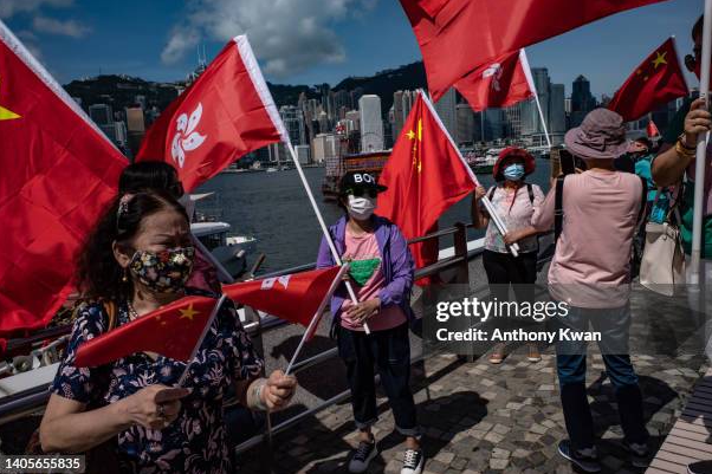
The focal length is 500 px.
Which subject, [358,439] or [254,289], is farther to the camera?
[358,439]

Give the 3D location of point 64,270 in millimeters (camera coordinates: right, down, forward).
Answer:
(-1867, 212, 3230)

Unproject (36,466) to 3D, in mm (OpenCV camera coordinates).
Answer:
(-1092, 783, 1721)

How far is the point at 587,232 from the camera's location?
2.82 meters

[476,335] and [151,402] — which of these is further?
[476,335]

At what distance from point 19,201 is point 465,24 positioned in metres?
2.96

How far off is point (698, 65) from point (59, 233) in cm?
385

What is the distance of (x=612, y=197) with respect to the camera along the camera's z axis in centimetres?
276

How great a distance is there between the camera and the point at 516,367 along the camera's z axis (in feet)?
15.3

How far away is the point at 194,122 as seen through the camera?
12.5 ft

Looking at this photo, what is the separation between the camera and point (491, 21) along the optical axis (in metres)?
2.88

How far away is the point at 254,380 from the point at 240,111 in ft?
7.95

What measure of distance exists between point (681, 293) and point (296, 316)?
270 centimetres

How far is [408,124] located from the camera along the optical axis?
4.80 meters

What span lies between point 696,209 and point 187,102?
11.2 feet

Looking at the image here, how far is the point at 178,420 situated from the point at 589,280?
226 cm

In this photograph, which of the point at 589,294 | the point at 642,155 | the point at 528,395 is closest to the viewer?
the point at 589,294

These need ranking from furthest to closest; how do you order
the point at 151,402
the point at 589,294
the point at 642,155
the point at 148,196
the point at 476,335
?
the point at 642,155 > the point at 476,335 > the point at 589,294 > the point at 148,196 > the point at 151,402

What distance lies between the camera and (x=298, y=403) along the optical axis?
4016mm

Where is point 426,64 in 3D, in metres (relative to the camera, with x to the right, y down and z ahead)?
(0.45, -1.10, 3.22)

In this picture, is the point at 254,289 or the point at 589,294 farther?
the point at 589,294

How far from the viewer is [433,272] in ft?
15.1

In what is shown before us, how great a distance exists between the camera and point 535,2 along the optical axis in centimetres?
268
